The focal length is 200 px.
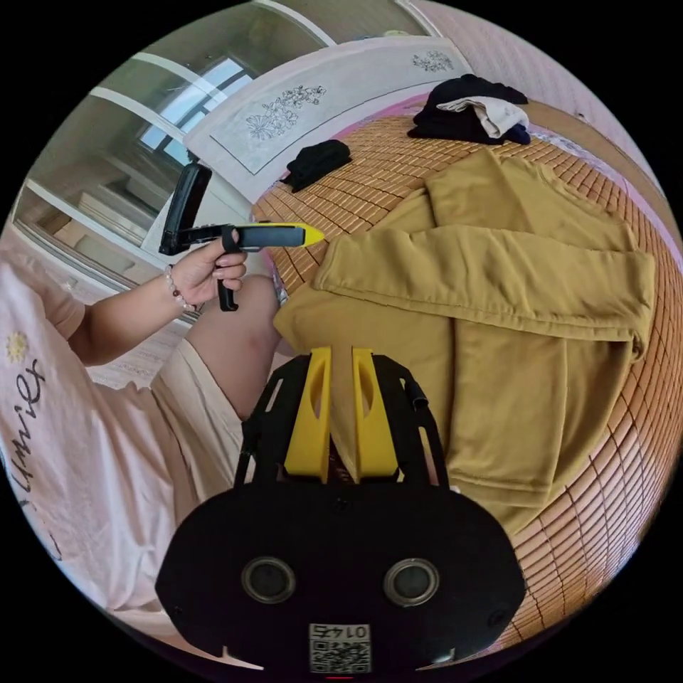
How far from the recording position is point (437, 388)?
0.664ft

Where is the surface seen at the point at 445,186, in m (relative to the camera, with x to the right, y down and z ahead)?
(0.190, -0.295, 0.264)

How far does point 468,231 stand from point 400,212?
13.1cm

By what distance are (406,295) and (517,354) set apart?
15.1 centimetres

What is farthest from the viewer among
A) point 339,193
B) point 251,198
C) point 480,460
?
point 251,198

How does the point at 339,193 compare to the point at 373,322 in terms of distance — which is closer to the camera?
the point at 373,322

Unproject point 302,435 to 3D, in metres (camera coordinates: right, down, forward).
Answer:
(-0.015, 0.032, 0.068)

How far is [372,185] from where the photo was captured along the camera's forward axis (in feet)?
1.22

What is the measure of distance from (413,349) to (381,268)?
12.9 centimetres

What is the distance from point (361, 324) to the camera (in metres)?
0.27

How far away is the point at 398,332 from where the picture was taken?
24.2 cm

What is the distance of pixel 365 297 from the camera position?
277 millimetres

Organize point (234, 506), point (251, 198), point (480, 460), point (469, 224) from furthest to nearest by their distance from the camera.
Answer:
point (251, 198) → point (469, 224) → point (480, 460) → point (234, 506)

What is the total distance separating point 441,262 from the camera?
0.23 metres

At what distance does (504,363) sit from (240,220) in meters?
1.20

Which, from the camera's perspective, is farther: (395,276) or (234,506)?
(395,276)

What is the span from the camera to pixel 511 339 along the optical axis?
0.17 m

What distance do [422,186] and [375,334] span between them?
12.66 inches

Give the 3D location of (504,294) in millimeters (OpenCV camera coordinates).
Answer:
(184, -60, 176)

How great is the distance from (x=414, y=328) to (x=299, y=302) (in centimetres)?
21.2

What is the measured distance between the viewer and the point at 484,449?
0.15 metres

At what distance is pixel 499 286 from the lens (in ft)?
0.59

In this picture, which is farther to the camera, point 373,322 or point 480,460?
point 373,322
